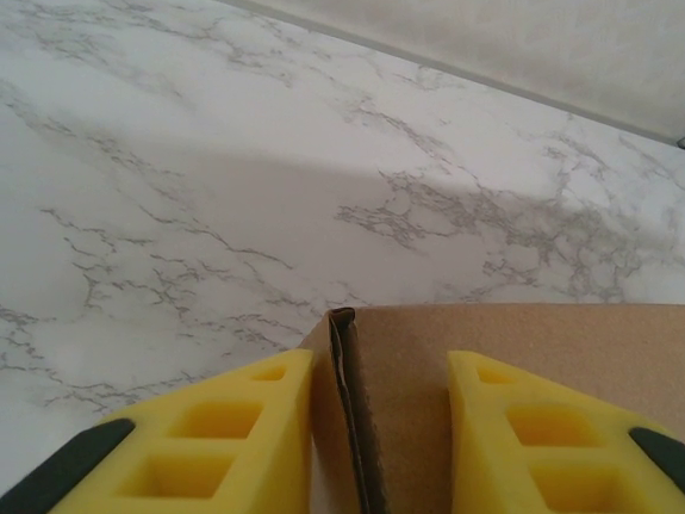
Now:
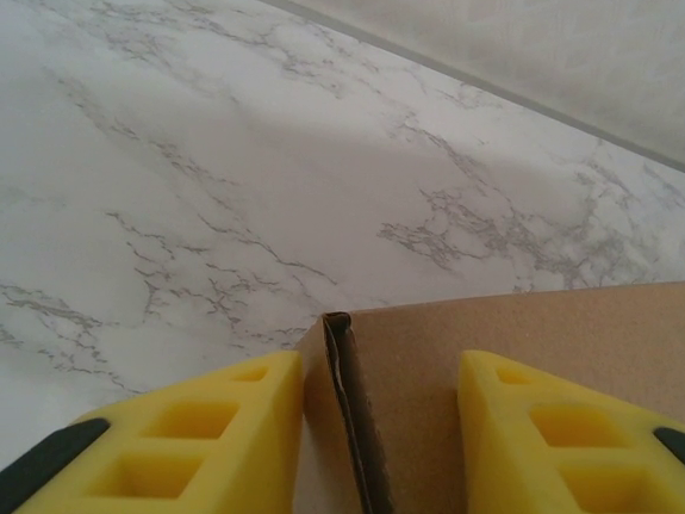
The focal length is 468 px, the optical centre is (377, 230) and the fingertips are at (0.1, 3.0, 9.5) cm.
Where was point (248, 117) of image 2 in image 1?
[193, 110]
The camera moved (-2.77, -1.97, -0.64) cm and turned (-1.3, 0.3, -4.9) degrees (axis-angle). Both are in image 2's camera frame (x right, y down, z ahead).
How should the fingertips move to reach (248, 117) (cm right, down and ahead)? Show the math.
In image 1: (193, 110)
Lens distortion: small
Without the rotation = (193, 110) rotated by (1.3, -0.3, 4.9) degrees = (200, 83)
Shift in x = 200 - 248 = -48 px
Pixels from centre = 200 - 377 = -177 px
Depth = (focal length * move right - pixels from centre * move ahead) / shift = (468 * (-2.77) - (-177) * (-0.64)) / (-48) = (-1296.36 - 113.28) / (-48) = -1409.64 / (-48) = 29.4 cm
Right of the camera = (x - centre x) * depth / focal length = (248 - 377) * 29.4 / 468 = -8.1 cm
Down from the camera = (y - centre y) * depth / focal length = (117 - 230) * 29.4 / 468 = -7.1 cm
Offset = (right, down, depth) - fingertips = (-8.1, -7.1, 29.4) - (0.1, 3.0, 9.5) = (-8.2, -10.1, 19.9) cm
Between the fingers? no
